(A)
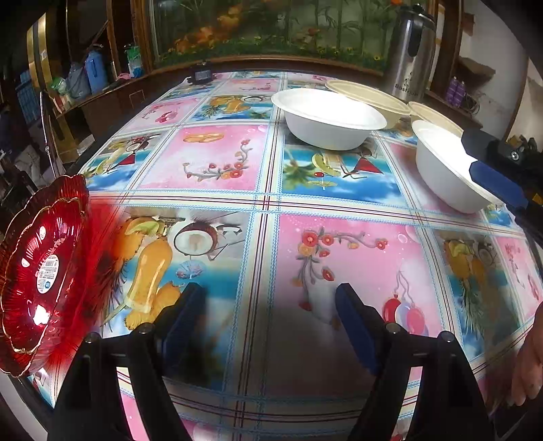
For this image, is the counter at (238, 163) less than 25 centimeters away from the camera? yes
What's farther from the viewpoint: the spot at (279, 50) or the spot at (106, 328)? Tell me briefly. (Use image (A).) The spot at (279, 50) is deeper.
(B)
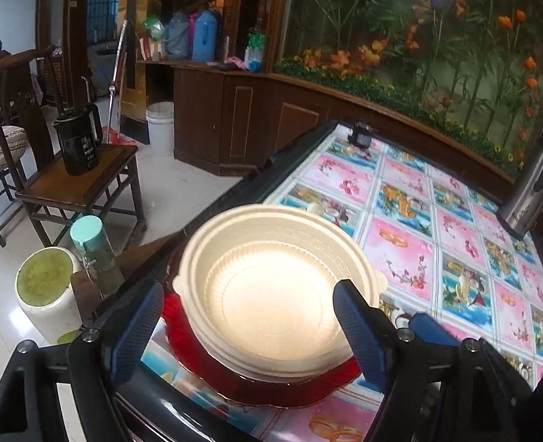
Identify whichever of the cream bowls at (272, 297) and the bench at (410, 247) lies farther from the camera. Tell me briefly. Probably the bench.
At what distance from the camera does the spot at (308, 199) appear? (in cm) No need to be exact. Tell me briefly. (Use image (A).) I'd say 16 centimeters.
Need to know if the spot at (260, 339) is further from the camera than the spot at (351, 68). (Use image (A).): no
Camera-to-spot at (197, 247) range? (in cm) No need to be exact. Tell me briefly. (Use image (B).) 18 centimeters.
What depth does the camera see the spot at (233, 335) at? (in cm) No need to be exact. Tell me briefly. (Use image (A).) I'd estimate 10 centimeters.
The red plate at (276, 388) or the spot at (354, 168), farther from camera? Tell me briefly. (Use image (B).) The spot at (354, 168), by depth.
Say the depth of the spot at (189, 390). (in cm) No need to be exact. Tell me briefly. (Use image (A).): Approximately 8 centimeters.
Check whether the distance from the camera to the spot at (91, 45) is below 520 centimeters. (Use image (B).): yes
